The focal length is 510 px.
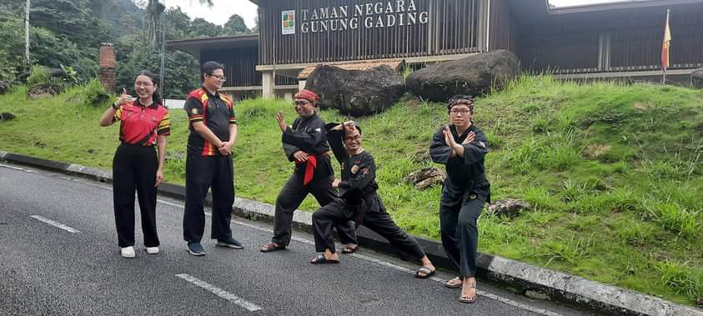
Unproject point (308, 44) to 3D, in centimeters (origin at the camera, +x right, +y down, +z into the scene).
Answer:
(-141, -368, 1650)

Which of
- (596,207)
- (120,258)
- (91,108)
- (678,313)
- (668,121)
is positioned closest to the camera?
(678,313)

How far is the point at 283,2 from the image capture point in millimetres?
16844

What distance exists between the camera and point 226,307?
12.4 ft

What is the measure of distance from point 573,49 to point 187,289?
16.6 m

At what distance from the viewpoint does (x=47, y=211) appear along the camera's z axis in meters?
6.81

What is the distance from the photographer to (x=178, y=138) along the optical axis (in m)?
13.0

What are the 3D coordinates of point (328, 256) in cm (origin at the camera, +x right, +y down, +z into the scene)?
(-23, 99, 510)

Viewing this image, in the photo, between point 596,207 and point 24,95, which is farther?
point 24,95

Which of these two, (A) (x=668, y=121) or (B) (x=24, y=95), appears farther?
(B) (x=24, y=95)

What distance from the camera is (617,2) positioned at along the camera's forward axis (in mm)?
15297

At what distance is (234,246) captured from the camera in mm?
5523

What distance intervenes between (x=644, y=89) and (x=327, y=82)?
6581 mm

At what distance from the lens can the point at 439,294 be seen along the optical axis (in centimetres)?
432

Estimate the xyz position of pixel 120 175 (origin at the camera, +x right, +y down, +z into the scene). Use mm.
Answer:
(-2281, 173, 5023)

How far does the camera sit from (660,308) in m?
3.86

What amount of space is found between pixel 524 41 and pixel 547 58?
1066 millimetres

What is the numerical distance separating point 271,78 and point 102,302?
47.5 ft

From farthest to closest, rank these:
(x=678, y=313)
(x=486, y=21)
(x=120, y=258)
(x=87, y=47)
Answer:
(x=87, y=47) → (x=486, y=21) → (x=120, y=258) → (x=678, y=313)

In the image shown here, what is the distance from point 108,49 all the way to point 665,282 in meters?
20.0

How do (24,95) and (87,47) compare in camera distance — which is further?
(87,47)

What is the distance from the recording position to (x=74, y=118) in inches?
647

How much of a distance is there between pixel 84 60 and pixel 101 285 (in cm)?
2949
